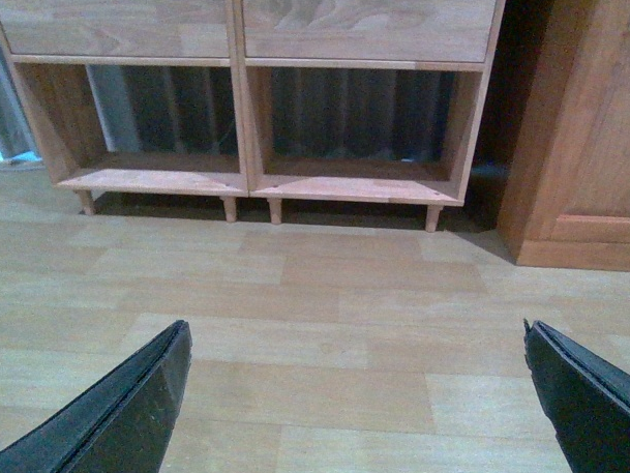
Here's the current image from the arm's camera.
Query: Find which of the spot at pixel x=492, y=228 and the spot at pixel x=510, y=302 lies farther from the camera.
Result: The spot at pixel x=492, y=228
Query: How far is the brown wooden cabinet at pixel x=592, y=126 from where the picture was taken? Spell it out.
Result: Eight hundred forty-five millimetres
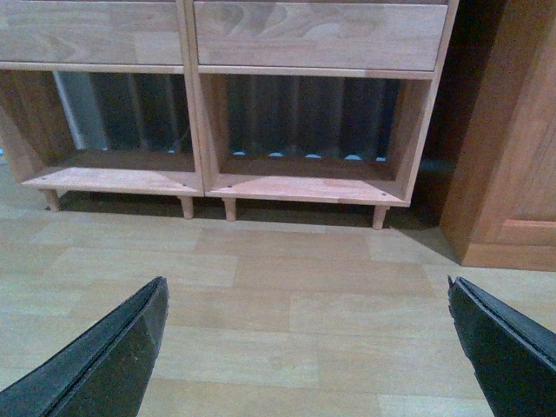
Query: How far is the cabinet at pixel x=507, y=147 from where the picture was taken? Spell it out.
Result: Seven hundred fifty-one millimetres
